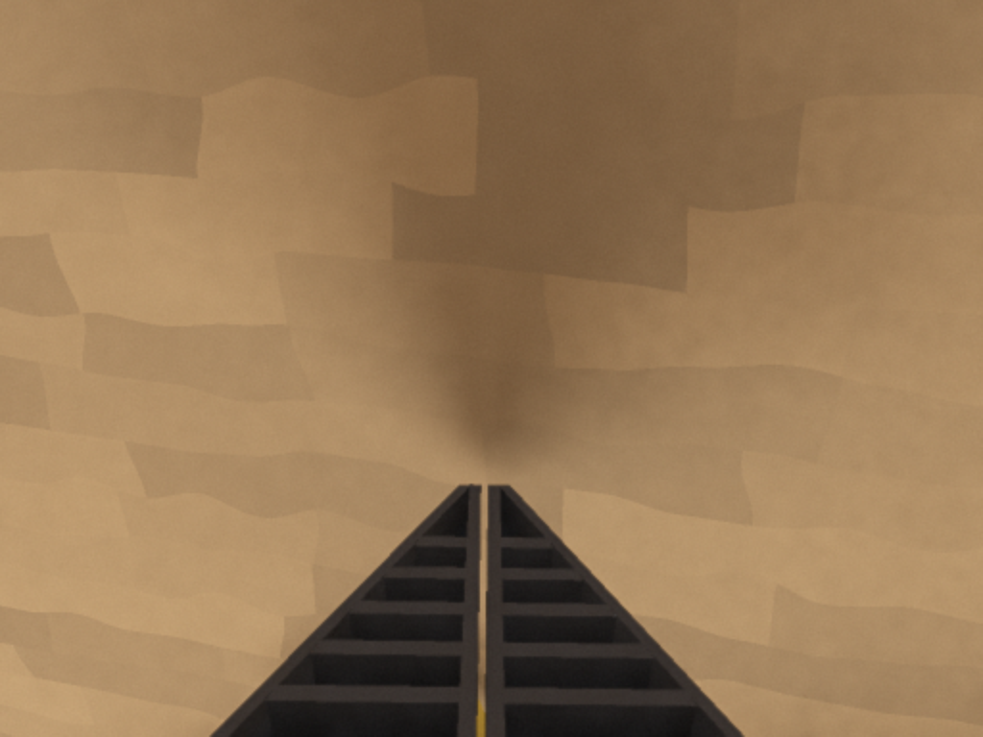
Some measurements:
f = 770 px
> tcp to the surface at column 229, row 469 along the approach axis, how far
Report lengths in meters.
That'd be 0.020 m.
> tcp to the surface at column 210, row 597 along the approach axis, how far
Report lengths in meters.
That'd be 0.019 m.
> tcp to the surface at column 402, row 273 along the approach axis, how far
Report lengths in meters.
That'd be 0.017 m.
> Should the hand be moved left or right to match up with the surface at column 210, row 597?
It's left for the surface at column 210, row 597.
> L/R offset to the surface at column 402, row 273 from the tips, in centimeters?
Close to 1.2 cm left.
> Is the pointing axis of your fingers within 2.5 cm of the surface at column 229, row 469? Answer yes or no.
No.
